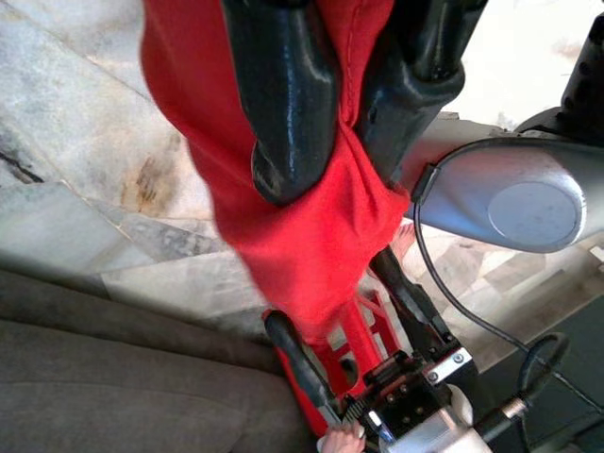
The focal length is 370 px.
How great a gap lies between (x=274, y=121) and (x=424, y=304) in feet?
0.705

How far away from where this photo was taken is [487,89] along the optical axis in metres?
1.012

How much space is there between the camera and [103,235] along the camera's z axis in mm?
914

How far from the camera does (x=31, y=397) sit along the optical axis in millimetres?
642

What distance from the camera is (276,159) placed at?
0.216 feet

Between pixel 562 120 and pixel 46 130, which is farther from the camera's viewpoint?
pixel 46 130

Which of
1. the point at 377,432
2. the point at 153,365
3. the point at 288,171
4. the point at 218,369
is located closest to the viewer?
the point at 288,171

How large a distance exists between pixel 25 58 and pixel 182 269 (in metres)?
0.600

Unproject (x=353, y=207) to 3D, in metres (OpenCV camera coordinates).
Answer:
(0.010, -0.004, 0.073)

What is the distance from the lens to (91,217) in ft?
2.876

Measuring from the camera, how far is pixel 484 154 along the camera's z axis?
0.257 metres

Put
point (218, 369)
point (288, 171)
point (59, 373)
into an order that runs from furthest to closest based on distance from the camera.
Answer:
point (218, 369) > point (59, 373) > point (288, 171)

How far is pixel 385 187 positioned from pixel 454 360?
173mm

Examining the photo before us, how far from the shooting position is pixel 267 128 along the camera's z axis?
0.202 feet

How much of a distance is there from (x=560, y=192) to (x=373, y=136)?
0.733ft

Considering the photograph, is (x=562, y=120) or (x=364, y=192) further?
(x=562, y=120)

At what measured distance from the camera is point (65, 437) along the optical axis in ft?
2.224

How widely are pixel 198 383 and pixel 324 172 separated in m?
0.966

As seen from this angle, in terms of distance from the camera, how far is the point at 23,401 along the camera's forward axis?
2.072 ft

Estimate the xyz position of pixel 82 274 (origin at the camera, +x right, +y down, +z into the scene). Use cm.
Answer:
(-57.8, 12.6, 96.4)

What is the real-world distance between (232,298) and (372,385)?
3.398ft

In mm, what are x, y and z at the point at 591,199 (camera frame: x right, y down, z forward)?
(176, -16, 226)
